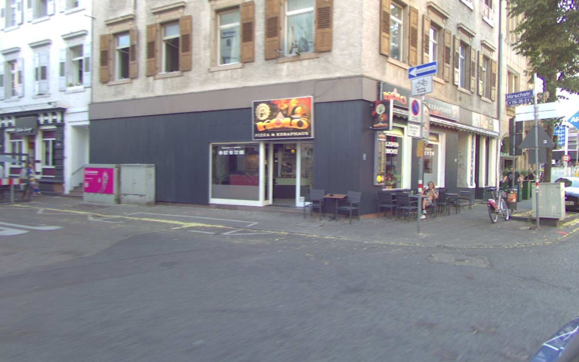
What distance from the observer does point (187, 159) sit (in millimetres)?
13329

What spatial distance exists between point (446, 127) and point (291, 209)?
25.1 feet

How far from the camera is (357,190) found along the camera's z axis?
10.6 meters

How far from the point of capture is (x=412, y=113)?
8484mm

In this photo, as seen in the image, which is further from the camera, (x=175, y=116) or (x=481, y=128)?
(x=481, y=128)

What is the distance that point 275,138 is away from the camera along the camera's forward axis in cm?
1173

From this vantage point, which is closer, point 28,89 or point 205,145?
point 205,145

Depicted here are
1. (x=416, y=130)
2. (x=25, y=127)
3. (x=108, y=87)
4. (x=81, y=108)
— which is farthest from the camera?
(x=25, y=127)

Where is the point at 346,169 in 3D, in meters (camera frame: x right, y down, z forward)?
(1.76, -0.33, 10.90)

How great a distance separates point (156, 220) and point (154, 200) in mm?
3895

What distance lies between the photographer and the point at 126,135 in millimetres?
14722

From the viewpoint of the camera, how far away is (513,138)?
13.6 metres

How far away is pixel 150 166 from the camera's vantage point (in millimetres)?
13840

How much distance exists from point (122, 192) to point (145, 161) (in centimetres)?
154

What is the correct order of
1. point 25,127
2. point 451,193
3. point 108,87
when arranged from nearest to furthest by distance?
point 451,193, point 108,87, point 25,127

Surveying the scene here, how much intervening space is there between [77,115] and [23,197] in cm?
452

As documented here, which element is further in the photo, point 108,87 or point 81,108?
point 81,108

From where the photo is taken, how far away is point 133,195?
547 inches

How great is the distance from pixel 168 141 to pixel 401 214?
9.23 metres

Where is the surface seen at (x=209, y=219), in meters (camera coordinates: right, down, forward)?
(-2.44, 1.14, 10.44)

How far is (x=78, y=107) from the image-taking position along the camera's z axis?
1630 cm

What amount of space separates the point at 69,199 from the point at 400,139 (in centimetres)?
1455

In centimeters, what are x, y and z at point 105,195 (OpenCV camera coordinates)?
(-785, 59, 1451)
